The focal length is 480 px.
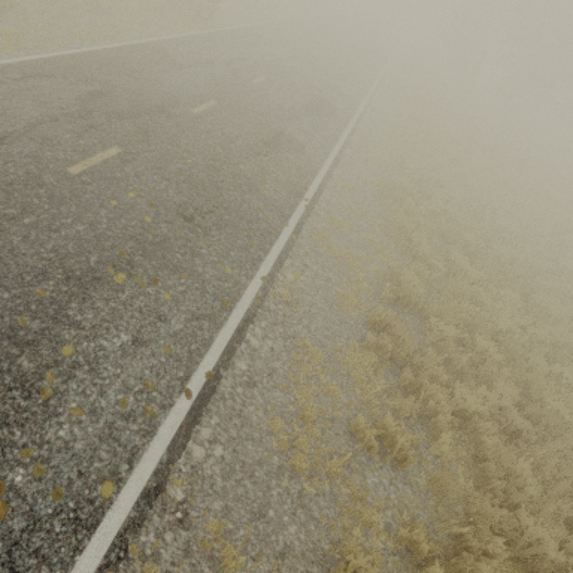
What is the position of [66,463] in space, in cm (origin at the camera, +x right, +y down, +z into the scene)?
(-209, 165, 447)

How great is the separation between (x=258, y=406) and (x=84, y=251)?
10.4 feet

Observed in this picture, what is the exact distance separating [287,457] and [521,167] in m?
25.1

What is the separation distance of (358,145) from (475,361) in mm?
9454

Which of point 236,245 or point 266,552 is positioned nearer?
point 266,552

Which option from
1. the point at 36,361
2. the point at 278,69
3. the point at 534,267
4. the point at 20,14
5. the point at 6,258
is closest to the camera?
the point at 36,361

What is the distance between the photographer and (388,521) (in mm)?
6207

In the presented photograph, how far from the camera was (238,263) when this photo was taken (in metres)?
8.07

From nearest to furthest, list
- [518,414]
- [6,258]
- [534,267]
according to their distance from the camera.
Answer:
[6,258], [518,414], [534,267]

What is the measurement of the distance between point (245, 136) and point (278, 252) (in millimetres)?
4581

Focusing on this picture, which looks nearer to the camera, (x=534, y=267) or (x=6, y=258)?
(x=6, y=258)

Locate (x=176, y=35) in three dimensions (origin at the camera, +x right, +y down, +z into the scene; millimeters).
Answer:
(-4114, -9466, 16561)

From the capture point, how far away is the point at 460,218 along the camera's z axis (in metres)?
14.9

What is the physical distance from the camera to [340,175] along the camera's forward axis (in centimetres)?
1381

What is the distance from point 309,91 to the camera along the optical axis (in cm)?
1832

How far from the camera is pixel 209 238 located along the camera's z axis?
813cm

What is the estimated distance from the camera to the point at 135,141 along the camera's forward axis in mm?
9180

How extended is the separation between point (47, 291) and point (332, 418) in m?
4.13

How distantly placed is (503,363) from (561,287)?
5469 millimetres

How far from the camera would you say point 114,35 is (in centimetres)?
1379

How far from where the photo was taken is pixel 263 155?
38.5 ft

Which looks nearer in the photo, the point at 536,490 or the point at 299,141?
the point at 536,490
